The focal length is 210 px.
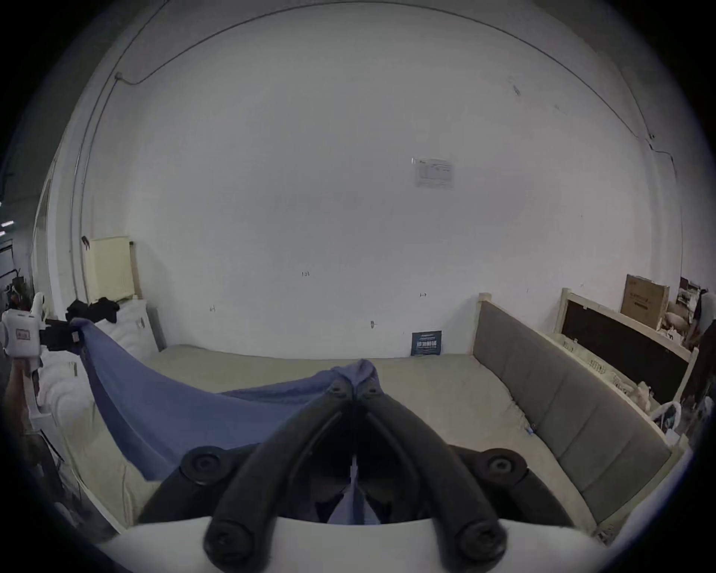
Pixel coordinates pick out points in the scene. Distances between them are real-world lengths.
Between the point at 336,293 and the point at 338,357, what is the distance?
37.8 centimetres

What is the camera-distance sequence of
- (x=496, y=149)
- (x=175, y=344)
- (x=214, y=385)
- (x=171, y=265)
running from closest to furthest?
(x=214, y=385) < (x=496, y=149) < (x=171, y=265) < (x=175, y=344)

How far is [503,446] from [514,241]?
107.1 centimetres

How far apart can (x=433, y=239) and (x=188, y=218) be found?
1445 millimetres

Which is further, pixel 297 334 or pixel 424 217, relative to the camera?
pixel 297 334

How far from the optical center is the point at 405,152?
92.7cm

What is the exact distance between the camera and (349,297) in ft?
3.580

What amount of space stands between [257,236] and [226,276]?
30.7cm

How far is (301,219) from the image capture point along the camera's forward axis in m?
1.007

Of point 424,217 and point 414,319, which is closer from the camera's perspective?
point 424,217

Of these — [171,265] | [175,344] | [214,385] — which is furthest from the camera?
[175,344]

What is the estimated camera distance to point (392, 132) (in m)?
0.901

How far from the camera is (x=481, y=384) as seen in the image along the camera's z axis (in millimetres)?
763

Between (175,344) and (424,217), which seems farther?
(175,344)

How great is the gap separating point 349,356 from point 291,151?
3.818 ft

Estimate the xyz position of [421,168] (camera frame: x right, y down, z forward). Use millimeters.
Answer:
(325, -603, 945)

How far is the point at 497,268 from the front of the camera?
1052 millimetres

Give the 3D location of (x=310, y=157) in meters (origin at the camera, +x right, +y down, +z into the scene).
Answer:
(-0.245, -0.661, 0.935)

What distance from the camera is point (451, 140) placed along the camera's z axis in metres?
0.901

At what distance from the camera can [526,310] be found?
1109 millimetres

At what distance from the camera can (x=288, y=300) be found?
109.4 cm

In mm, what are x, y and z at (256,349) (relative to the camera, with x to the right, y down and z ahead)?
(-620, 380, 1158)

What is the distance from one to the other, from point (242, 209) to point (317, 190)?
1.404 ft
